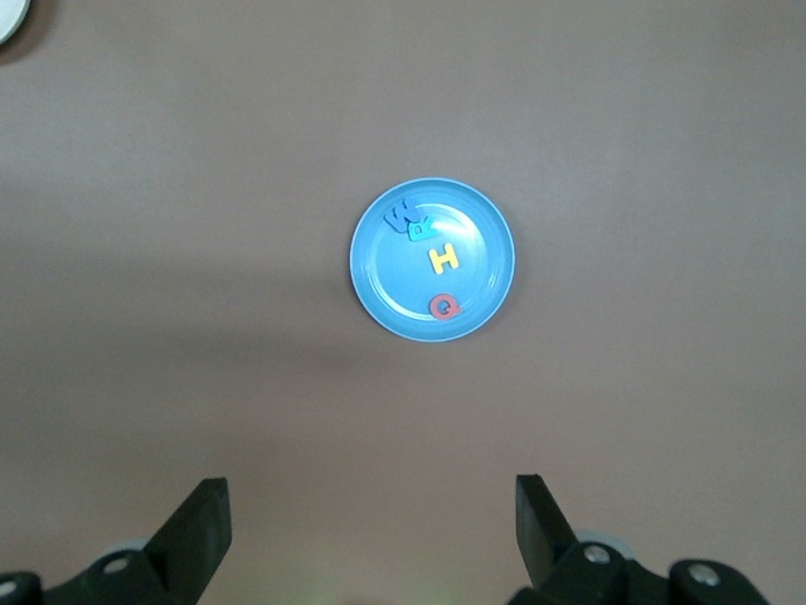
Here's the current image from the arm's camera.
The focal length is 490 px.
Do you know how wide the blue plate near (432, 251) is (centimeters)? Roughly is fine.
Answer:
20
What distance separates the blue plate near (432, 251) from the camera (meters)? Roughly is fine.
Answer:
0.60
